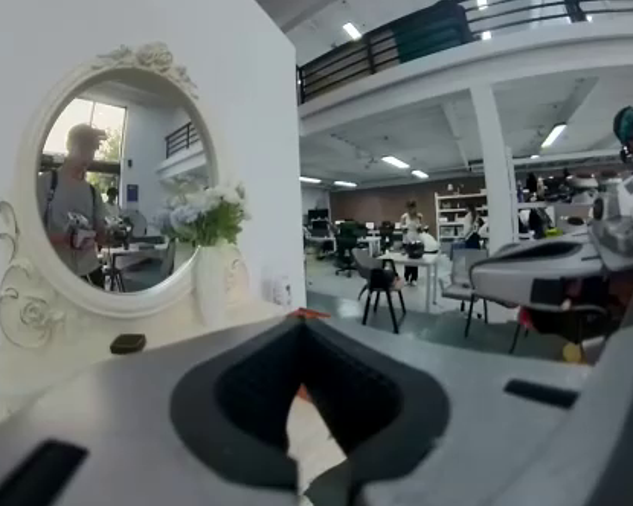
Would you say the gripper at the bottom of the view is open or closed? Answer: It looks nearly closed.
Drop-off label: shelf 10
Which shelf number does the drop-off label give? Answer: The label gives shelf 10.
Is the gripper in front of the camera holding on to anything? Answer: I can't see it clearly holding anything, though there's something orange by its fingertips.
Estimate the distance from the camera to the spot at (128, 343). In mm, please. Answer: 406
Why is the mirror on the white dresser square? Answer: The mirror isn't square; it's oval, with an ornate cream frame.
